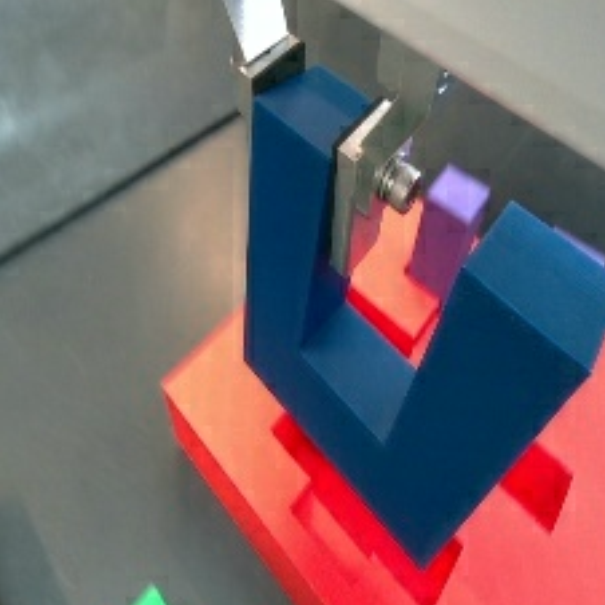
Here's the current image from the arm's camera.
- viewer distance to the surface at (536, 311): 9.5 centimeters
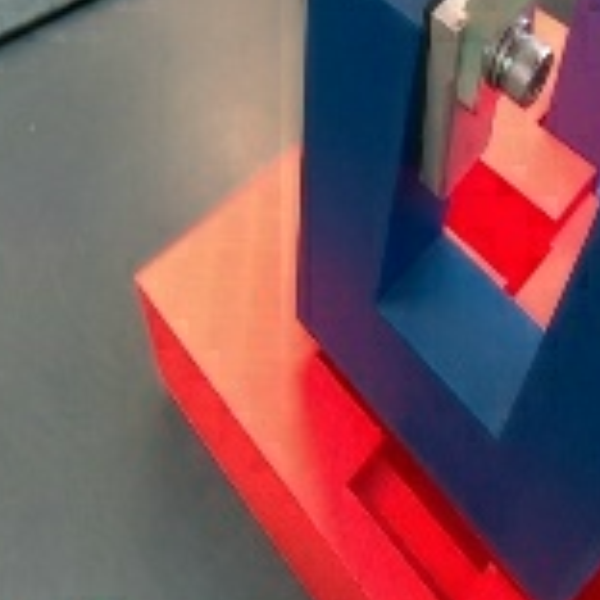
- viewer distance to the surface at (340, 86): 13.3 centimeters
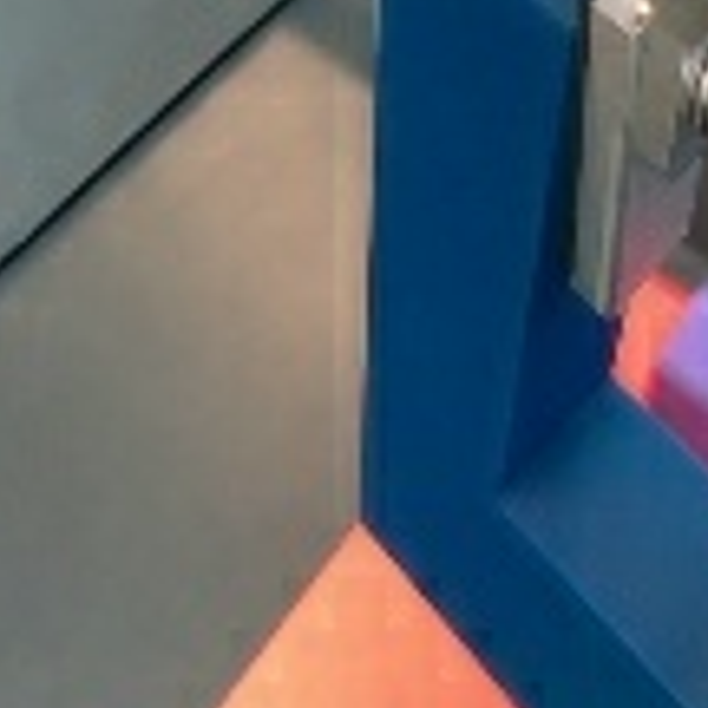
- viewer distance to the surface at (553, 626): 15.8 centimeters
